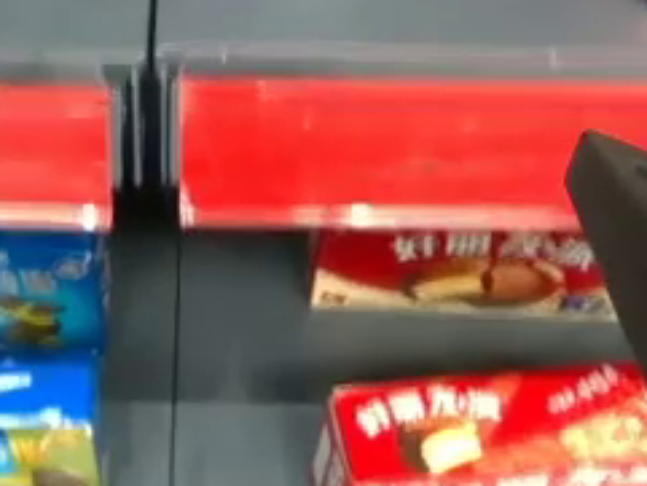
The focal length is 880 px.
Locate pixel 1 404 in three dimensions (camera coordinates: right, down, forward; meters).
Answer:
(-0.173, 0.087, 0.456)

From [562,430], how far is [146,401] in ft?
0.838

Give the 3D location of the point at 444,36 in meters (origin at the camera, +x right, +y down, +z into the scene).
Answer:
(0.033, -0.058, 0.252)

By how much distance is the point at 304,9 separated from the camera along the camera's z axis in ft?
0.828

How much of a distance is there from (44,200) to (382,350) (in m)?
0.409

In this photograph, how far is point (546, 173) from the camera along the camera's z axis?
10.26 inches

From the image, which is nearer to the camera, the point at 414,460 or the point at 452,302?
the point at 414,460

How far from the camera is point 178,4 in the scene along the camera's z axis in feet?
0.818

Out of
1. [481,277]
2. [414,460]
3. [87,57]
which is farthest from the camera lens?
[481,277]

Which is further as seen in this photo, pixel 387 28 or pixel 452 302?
pixel 452 302

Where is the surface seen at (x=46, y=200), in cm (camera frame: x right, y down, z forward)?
(-8.1, -1.2, 24.7)

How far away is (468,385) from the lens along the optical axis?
52.4cm

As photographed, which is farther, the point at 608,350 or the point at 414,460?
the point at 608,350

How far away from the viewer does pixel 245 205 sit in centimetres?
25.5

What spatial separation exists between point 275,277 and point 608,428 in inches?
9.43

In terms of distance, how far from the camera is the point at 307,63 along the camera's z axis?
0.795 ft

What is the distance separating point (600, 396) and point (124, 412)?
0.949 ft

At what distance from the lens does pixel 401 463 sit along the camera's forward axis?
1.619 feet

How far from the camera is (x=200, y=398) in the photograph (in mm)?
590

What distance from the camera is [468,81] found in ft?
0.819

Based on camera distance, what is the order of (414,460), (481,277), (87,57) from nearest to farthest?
(87,57)
(414,460)
(481,277)

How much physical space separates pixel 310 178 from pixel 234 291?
0.393 m

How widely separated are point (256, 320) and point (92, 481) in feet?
0.558
